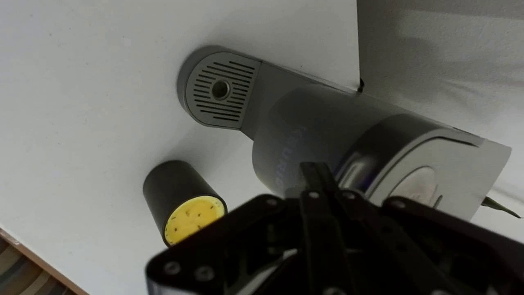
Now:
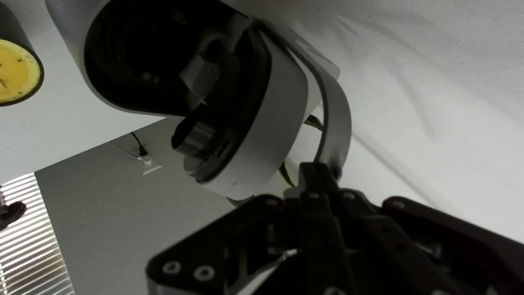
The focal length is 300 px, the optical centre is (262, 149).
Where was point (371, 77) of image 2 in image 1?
[511, 129]
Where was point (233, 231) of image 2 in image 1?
on the gripper
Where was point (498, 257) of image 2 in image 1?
on the gripper
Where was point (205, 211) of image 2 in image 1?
out of view
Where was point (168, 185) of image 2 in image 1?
hidden
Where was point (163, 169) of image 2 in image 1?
hidden
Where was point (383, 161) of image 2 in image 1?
out of view
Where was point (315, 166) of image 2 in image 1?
on the gripper
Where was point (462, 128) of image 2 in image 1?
out of view
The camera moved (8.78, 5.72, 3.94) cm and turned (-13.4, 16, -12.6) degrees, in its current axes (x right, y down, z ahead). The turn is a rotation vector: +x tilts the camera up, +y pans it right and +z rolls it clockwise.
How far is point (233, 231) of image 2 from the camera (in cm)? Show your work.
Match in image 1: it moves with the camera, so can't triangulate
Estimated depth: about 10.1 cm
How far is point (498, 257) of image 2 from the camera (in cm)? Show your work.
Match in image 1: it moves with the camera, so can't triangulate
Estimated depth: about 9.2 cm
